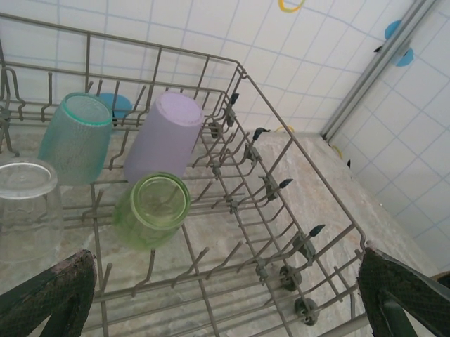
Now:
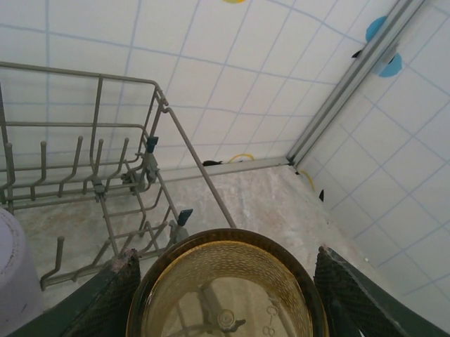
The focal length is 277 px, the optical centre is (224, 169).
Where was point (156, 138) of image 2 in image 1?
[237, 94]
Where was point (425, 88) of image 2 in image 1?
[431, 73]
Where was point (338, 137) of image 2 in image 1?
[363, 116]
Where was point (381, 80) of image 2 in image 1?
[397, 69]
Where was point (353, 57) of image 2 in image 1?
[375, 51]
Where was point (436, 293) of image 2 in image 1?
[437, 233]
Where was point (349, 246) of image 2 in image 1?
[368, 195]
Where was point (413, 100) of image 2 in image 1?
[422, 83]
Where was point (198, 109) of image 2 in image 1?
[258, 85]
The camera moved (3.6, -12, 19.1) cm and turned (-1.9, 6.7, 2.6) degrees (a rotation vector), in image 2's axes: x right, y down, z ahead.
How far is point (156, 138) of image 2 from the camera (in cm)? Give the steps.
In image 1: (237, 94)
Lens distortion: small
Corrected for the turn = (237, 94) rotated by (1.9, -6.7, -2.6) degrees = (201, 84)
Disparity in y = 84 - 138 = -54 px
Pixels from centre = 84 - 169 = -85 px
Depth = (focal length · move down - pixels from centre · move ahead) / disparity = (277 · (-12) - (-85) · 19.1) / (-54) = (-3324 - (-1623.5)) / (-54) = -1700.5 / (-54) = 31.5 cm
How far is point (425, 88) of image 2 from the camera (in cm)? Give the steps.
In image 1: (431, 73)
Lens distortion: small
Corrected for the turn = (431, 73) rotated by (1.9, -6.7, -2.6) degrees = (382, 62)
Disparity in x = 382 - 425 = -43 px
Pixels from centre = 382 - 224 = 158 px
Depth = (focal length · move right - pixels from centre · move ahead) / disparity = (277 · 3.6 - 158 · 19.1) / (-43) = (997.2 - 3017.8) / (-43) = -2020.6 / (-43) = 47.0 cm
